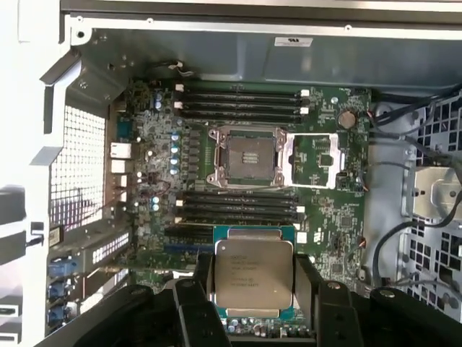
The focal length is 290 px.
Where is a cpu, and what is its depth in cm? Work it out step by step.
Position in the image: (254, 273)
Edge pixels: (251, 316), (252, 227)
Span in pixels = √((252 − 251)² + (316 − 227)²) = 89 px
Real span ≈ 4.9 cm
Depth = focal length × real span / span in pixels = 290 × 4.9 / 89 = 16.0 cm
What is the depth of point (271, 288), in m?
0.158
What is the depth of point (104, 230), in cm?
30.7
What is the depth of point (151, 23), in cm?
20.0
